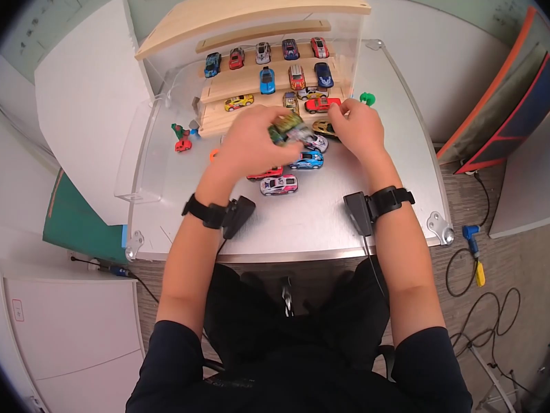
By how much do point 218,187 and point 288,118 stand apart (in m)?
0.154

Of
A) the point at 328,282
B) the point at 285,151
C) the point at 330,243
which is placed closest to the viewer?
the point at 285,151

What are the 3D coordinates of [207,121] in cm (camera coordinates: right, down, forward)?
(-15.2, -18.9, 43.1)

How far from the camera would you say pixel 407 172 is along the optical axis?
1.150 ft

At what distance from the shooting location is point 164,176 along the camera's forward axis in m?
0.431

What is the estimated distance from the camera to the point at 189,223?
0.915 ft

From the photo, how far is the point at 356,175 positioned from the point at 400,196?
108 mm

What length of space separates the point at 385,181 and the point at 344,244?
122 mm

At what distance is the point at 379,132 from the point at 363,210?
0.129 m

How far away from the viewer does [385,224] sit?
11.23 inches

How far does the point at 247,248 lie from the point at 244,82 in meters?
0.349

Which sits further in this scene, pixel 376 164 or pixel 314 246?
pixel 314 246

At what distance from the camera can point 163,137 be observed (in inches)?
18.35

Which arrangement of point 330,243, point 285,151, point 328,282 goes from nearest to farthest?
1. point 285,151
2. point 330,243
3. point 328,282

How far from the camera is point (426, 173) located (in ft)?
1.112

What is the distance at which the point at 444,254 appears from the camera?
0.903m

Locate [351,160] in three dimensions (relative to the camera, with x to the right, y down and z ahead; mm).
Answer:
(143, -88, 373)

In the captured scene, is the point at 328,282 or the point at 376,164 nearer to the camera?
the point at 376,164

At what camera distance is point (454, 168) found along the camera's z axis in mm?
996

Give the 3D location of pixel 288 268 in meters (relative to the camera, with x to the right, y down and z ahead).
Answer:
(0.067, 0.305, 1.010)

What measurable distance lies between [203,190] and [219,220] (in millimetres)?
47

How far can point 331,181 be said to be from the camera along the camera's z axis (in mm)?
366
